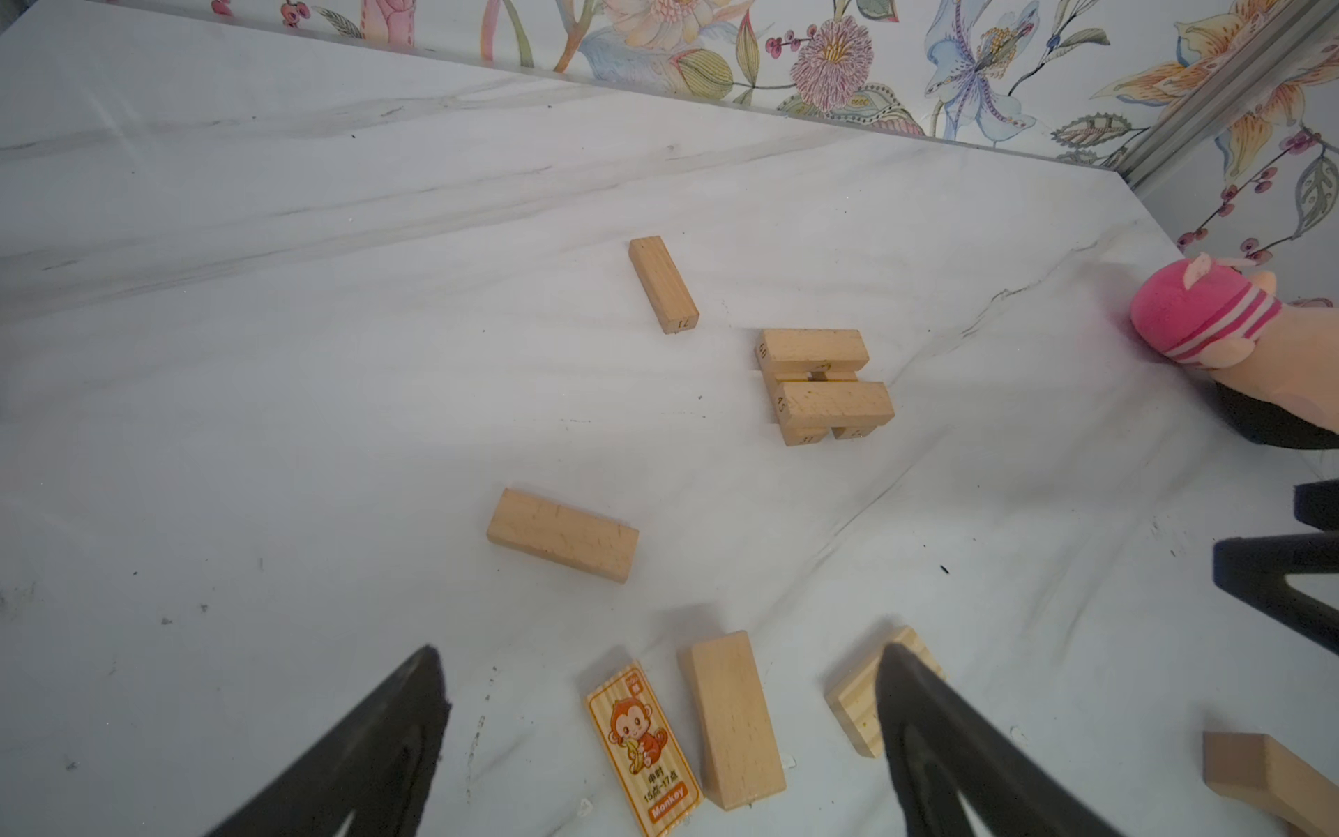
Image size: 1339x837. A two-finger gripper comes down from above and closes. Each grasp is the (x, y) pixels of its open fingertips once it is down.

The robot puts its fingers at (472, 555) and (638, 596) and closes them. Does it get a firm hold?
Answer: No

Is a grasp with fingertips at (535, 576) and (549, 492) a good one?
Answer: Yes

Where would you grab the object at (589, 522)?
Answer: [[548, 587], [578, 497]]

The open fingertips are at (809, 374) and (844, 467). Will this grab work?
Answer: No

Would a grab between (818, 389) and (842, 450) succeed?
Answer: Yes

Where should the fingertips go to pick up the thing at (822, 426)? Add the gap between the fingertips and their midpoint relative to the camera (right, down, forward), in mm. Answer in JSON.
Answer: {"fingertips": [[767, 393], [805, 453]], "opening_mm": 46, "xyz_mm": [82, 10, 313]}

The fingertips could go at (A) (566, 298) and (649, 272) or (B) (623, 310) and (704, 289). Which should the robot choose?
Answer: B

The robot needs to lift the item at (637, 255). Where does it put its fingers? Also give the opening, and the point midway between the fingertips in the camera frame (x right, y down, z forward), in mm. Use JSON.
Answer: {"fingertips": [[616, 296], [706, 289]], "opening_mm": 71, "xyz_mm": [0, -78, 349]}

